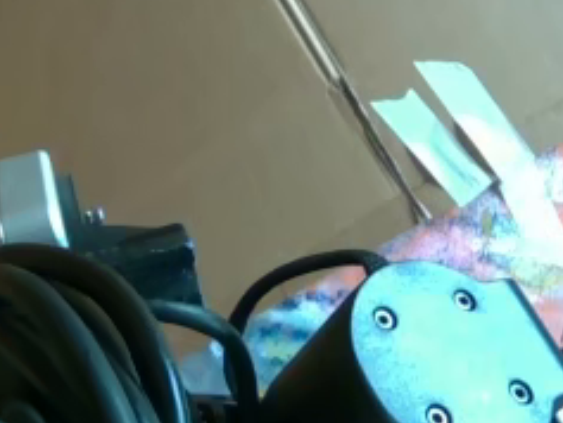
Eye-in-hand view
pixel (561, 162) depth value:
1043 mm
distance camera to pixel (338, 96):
992 mm
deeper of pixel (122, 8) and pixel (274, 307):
pixel (274, 307)
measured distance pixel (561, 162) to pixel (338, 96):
298 mm
